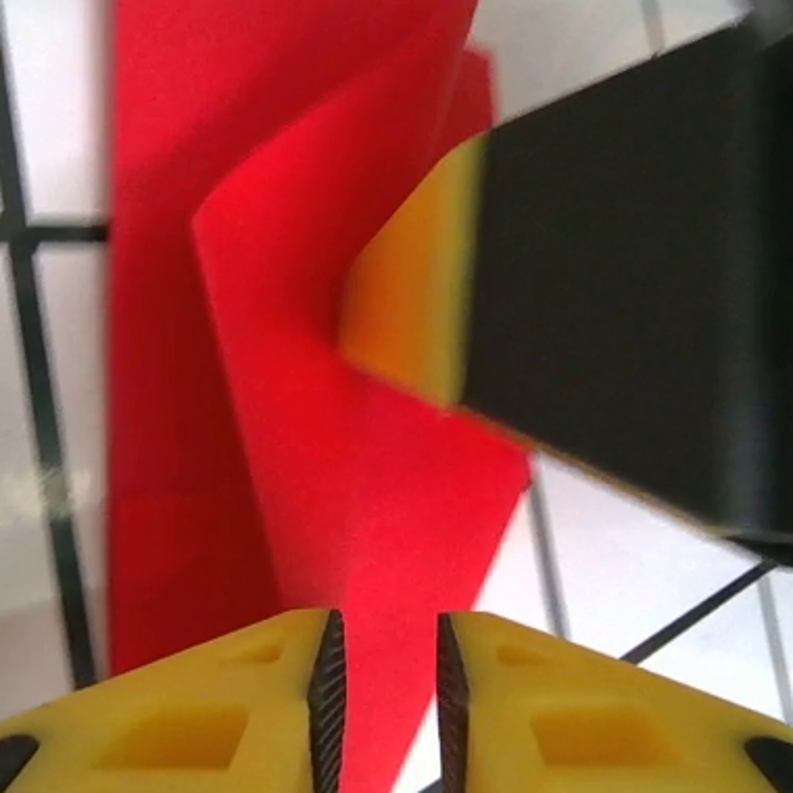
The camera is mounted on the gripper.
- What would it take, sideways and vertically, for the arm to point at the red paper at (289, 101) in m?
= 0.018 left and 0.046 up
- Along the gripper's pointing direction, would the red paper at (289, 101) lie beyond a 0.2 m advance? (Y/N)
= N
